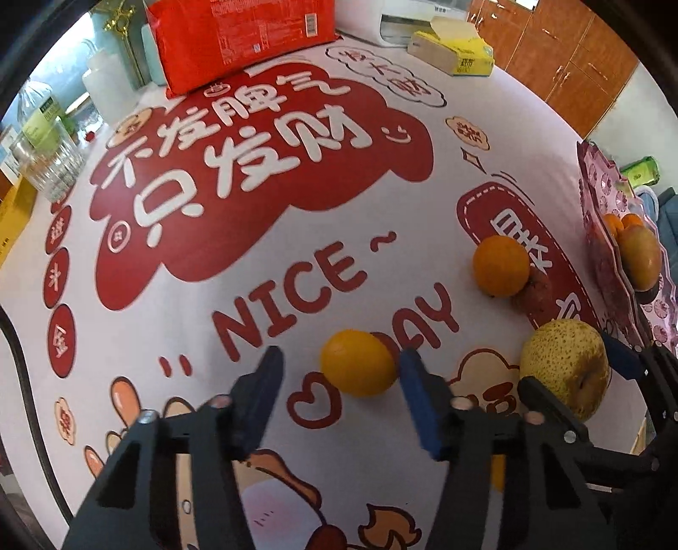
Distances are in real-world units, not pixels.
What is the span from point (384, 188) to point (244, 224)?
0.327ft

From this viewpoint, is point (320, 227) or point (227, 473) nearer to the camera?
point (227, 473)

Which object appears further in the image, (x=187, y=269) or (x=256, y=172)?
(x=256, y=172)

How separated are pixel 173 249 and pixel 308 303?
100 millimetres

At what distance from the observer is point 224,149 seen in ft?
0.59

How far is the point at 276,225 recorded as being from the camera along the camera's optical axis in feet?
0.52

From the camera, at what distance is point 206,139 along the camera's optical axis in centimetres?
18.6

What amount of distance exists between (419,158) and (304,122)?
105 mm

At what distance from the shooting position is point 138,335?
128 millimetres

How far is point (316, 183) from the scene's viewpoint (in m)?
0.17

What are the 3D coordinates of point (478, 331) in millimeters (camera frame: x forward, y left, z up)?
(144, -88, -28)

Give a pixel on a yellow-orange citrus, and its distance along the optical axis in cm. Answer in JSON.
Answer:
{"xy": [358, 364], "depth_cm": 11.0}

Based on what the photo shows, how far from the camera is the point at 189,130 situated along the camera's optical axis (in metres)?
0.19

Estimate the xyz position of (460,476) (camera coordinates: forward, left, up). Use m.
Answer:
(0.046, -0.030, -0.046)

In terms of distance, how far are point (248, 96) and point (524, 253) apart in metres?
0.29

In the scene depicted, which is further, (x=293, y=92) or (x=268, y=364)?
(x=293, y=92)

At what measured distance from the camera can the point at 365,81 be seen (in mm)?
235

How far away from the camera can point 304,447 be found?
4.61 inches
